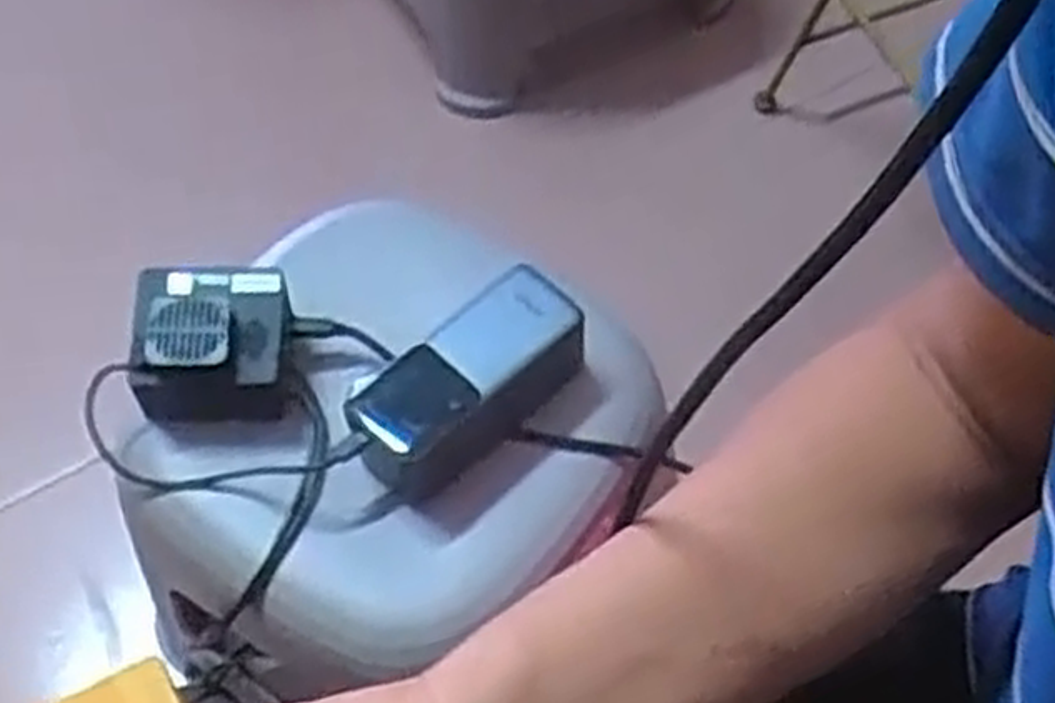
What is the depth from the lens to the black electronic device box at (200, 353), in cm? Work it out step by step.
Edge pixels: (130, 342), (288, 342)
Actual size parallel to the image plane: about 8.5 cm
Size in the image = 288 - 130 = 158 px
Focal length: about 1300 px
Depth = focal length * actual size / size in the image = 1300 * 8.5 / 158 = 69.9 cm
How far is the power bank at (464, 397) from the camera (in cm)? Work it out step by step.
Edge pixels: (366, 468), (575, 303)
Actual size parallel to the image plane: about 14.2 cm
Size in the image = sqrt((575 - 366)^2 + (468 - 303)^2) = 266 px
Depth = focal length * actual size / size in the image = 1300 * 14.2 / 266 = 69.4 cm
